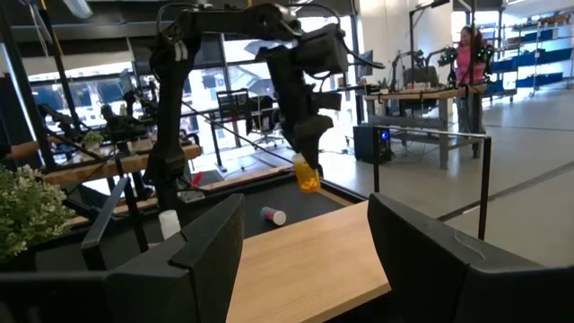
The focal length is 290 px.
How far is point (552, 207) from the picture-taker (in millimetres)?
2014

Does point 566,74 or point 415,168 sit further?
point 566,74

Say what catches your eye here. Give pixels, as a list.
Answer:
- person [467, 54]

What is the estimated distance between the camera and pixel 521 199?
217.7cm

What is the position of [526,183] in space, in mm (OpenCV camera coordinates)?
(2034, 198, 2421)

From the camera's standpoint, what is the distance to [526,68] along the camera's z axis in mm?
4080

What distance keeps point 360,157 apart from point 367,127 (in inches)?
14.33

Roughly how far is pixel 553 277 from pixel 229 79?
12.137 ft

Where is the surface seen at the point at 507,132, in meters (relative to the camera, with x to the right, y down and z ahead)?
(2.871, -0.357, 3.723)

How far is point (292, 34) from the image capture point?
43.3 centimetres

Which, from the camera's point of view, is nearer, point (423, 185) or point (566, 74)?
point (423, 185)

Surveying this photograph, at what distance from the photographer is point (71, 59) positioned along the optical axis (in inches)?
117.83

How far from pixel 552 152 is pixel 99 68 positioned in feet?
15.810

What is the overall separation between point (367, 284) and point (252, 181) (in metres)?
0.655

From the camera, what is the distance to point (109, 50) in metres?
3.115

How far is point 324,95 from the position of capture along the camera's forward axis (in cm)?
48.5

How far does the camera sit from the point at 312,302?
325 mm

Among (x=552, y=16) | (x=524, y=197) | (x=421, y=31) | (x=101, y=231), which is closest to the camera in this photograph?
(x=101, y=231)
